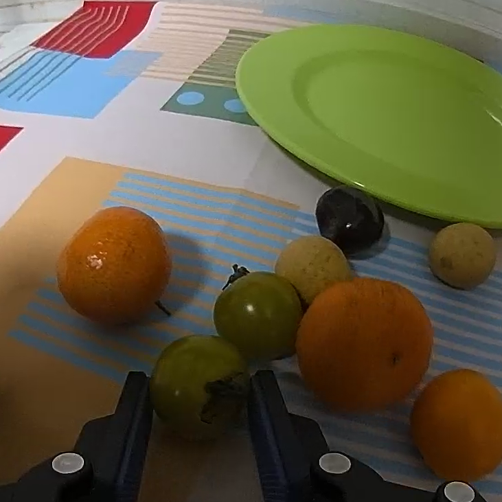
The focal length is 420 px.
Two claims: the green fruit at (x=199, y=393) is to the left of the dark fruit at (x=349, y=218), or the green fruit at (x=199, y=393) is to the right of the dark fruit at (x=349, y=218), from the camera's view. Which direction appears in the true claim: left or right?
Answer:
left
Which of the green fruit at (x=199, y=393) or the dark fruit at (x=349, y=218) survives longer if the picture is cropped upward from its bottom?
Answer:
the dark fruit
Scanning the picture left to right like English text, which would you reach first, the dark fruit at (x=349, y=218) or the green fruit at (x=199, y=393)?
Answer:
the green fruit
